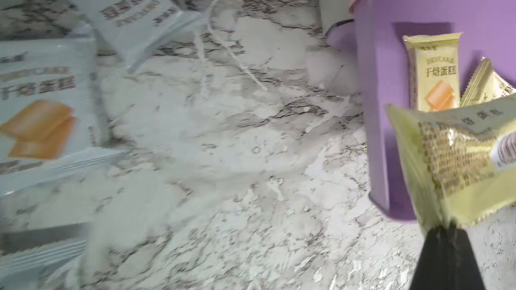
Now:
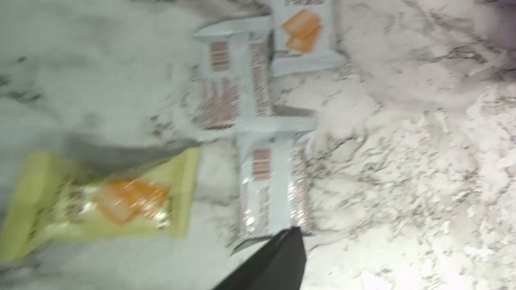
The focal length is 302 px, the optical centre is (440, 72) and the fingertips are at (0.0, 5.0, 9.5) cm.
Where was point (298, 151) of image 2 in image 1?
out of view
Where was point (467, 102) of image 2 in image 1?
[306, 161]
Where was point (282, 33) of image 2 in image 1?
[3, 139]
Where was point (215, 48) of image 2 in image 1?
out of view
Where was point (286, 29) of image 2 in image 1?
[7, 132]
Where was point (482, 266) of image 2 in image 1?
out of view
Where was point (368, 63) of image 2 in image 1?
[164, 145]
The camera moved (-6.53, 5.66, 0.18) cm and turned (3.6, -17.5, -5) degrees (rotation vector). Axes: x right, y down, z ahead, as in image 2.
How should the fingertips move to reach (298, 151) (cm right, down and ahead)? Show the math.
In image 1: out of view, so can't triangulate
Depth by eye ≈ 21.6 cm
Right of the camera ≈ -10.2 cm
Down from the camera ≈ 5.4 cm
Offset = (right, down, depth) − fingertips = (-10.2, 5.4, 21.6) − (0.0, 5.0, 9.5) = (-10.2, 0.4, 12.1) cm
Would closing now pinch that exact spot? no
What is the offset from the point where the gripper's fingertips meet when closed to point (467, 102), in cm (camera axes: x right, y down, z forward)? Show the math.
In image 1: (306, 161)
Lens distortion: small
With the camera's turn undone = (306, 161) rotated by (-3.6, 17.5, 5) degrees = (397, 166)
Parallax in x = 397 − 467 = -70 px
Pixels from centre = 397 − 440 = -43 px
Depth = (focal length × move right − pixels from centre × move ahead) / parallax = (302 × (-6.53) − (-43) × 0.18) / (-70) = (-1972.06 − (-7.74)) / (-70) = -1964.32 / (-70) = 28.1 cm
Right of the camera ≈ 2.5 cm
Down from the camera ≈ 2.6 cm
Offset = (right, down, depth) − fingertips = (2.5, 2.6, 28.1) − (0.0, 5.0, 9.5) = (2.5, -2.4, 18.6) cm
Would closing now pinch that exact spot? no
